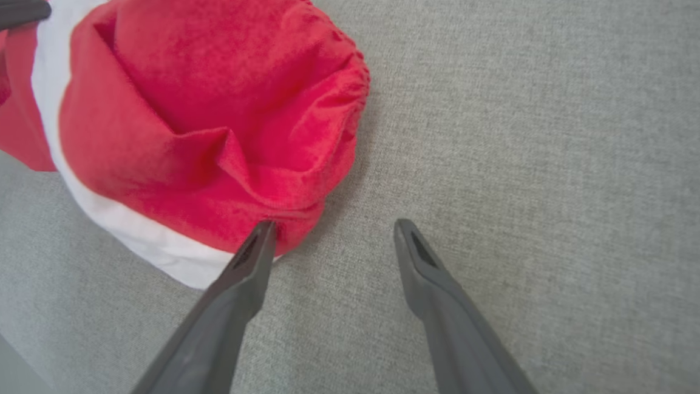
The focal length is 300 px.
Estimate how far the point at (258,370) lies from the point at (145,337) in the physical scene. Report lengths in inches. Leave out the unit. 2.5
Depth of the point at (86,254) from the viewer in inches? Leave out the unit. 6.3
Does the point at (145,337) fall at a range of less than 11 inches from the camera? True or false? true
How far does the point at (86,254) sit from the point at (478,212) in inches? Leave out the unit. 8.0
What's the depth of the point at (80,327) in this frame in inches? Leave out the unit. 5.9
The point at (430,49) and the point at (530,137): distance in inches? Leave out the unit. 2.4
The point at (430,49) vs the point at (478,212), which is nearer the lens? point at (478,212)
